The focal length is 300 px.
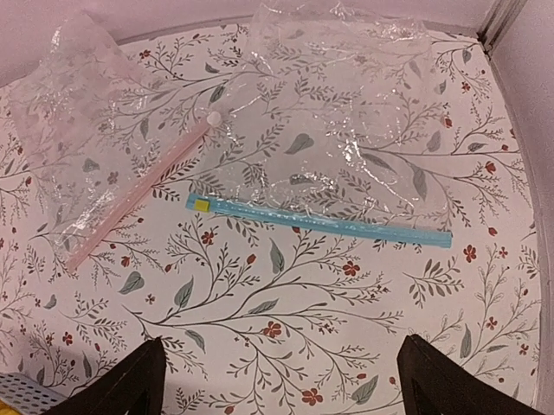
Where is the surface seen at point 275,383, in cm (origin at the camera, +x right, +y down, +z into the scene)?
(-0.2, 16.3, 23.7)

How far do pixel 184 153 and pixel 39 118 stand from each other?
0.982 ft

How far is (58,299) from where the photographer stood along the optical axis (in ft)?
0.893

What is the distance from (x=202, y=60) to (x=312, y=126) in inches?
6.95

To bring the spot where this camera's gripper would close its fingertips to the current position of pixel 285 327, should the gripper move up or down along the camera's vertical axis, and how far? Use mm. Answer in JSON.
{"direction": "down", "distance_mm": 57}

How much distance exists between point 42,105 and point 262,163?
0.397m

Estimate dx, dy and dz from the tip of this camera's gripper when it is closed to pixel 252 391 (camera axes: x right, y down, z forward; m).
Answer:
(-0.026, 0.120, 0.143)

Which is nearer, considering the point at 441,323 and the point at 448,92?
the point at 441,323

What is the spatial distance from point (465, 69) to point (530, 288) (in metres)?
0.287

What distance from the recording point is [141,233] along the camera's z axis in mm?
285

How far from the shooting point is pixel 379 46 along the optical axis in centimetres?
32.9

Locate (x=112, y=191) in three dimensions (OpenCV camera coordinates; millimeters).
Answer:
(-189, -16, 301)

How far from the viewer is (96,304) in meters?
0.268

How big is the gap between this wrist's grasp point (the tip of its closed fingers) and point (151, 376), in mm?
46

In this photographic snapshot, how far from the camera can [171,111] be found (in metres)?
0.323

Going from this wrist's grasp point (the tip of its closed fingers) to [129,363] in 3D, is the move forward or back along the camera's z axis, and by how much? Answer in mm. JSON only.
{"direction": "back", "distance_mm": 20}

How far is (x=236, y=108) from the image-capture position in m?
0.316

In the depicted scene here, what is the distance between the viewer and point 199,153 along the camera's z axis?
30.4cm

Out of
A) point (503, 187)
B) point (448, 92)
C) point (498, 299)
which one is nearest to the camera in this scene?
point (498, 299)

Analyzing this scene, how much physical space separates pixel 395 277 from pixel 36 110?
1.867 ft

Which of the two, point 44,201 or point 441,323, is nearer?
point 441,323

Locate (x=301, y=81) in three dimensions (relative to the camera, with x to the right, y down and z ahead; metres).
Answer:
(0.027, -0.143, 0.320)

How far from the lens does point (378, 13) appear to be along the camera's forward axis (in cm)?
35.5

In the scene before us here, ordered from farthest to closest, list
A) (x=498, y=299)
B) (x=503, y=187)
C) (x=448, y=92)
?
1. (x=448, y=92)
2. (x=503, y=187)
3. (x=498, y=299)

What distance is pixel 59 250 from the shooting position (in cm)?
28.8

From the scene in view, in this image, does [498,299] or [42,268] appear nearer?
[498,299]

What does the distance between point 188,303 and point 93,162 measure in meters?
0.212
